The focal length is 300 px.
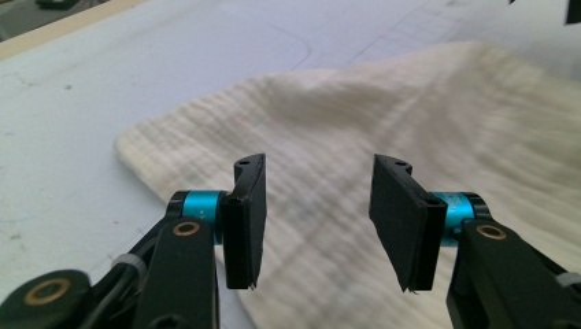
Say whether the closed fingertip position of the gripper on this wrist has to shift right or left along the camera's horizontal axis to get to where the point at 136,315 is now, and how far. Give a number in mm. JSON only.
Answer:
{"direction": "left", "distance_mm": 34}

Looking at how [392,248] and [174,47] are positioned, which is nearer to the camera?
[392,248]

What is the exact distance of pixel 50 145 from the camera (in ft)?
0.715

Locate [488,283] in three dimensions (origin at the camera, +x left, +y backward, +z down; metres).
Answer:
(-0.037, -0.056, 0.022)

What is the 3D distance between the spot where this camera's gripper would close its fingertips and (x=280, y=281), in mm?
70

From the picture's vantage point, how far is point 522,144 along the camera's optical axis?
0.209 meters

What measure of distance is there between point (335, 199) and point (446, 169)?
7.9 cm

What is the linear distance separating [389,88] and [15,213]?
26.7 centimetres

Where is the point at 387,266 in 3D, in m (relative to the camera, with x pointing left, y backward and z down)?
(-0.052, -0.159, 0.055)

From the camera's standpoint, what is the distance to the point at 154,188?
193mm

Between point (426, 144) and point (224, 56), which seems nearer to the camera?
point (426, 144)

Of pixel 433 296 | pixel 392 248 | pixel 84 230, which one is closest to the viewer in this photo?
pixel 392 248

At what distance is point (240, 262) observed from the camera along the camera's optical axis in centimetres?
7.6

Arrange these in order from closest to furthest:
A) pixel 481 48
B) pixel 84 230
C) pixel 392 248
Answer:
pixel 392 248 < pixel 84 230 < pixel 481 48

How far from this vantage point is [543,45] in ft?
0.922

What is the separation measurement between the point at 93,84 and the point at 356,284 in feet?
0.885

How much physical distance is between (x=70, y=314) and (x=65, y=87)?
0.931ft

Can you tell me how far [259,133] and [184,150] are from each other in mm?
55

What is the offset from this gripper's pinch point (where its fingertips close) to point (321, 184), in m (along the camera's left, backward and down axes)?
(-0.010, -0.079, 0.005)

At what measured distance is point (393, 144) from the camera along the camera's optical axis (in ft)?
0.692

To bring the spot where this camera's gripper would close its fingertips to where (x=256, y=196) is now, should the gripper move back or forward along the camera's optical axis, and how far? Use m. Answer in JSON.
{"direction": "back", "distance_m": 0.029}

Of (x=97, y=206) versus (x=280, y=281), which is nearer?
(x=280, y=281)

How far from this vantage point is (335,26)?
1.022 feet

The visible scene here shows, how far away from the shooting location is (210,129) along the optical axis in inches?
8.81

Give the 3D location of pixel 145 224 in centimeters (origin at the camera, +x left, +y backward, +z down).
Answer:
(8.7, -17.8, 3.6)

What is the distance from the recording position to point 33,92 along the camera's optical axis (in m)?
0.256

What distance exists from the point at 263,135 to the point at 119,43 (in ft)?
0.666
